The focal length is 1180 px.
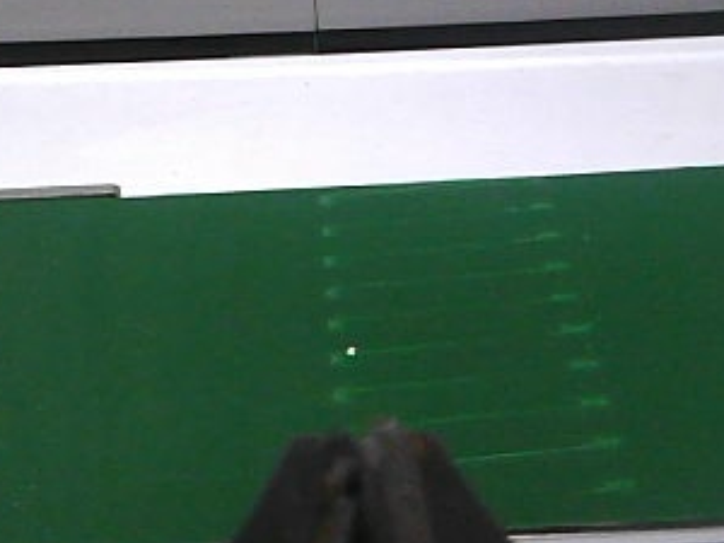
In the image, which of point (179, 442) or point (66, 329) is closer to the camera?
point (179, 442)

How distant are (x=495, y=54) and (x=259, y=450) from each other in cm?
33.2

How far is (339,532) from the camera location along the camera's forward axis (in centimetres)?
9.5

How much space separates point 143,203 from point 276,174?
12.9 centimetres

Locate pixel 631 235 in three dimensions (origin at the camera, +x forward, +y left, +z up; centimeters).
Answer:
(39.8, -9.0, 1.2)

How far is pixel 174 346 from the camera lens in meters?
0.364

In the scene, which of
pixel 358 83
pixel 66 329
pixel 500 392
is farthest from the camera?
pixel 358 83

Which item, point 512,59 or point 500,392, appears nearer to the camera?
point 500,392

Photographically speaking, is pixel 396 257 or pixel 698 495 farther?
pixel 396 257

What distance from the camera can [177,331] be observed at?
1.209 feet

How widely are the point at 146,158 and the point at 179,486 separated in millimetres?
253

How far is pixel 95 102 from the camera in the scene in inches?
22.80

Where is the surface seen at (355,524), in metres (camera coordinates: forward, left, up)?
(0.101, 0.001, -0.022)

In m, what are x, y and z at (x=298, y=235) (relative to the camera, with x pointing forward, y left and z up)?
(0.401, 0.022, 0.012)

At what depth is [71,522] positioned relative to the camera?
1.038 feet

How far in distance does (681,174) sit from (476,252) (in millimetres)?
85

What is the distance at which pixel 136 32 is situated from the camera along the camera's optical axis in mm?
602

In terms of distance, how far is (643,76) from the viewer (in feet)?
1.931

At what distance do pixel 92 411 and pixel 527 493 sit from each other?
0.127 m

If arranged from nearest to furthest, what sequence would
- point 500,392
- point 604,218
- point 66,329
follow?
point 500,392
point 66,329
point 604,218

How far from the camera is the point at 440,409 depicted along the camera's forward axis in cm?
34.4

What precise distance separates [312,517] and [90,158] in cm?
47.3

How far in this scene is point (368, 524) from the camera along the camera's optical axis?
0.103m
